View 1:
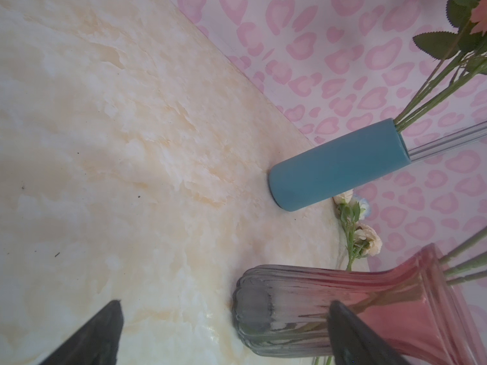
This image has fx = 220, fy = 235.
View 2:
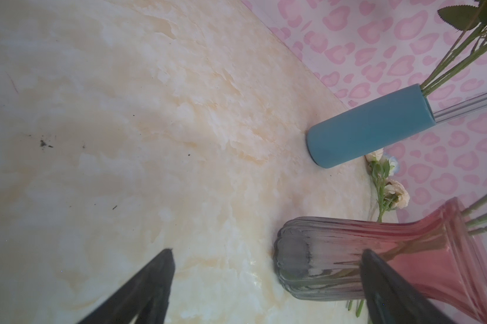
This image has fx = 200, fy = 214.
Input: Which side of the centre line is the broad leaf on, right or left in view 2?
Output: right
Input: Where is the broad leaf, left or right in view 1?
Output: right
